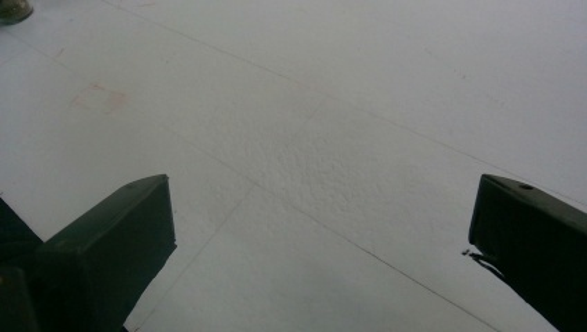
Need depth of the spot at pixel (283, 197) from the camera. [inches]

roughly 7.8 in

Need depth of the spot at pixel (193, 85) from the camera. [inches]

roughly 10.2 in

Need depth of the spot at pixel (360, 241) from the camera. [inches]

roughly 7.0 in

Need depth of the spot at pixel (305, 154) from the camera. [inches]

roughly 8.4 in

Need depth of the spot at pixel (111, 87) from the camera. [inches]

roughly 10.5 in

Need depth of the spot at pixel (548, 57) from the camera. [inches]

roughly 9.5 in

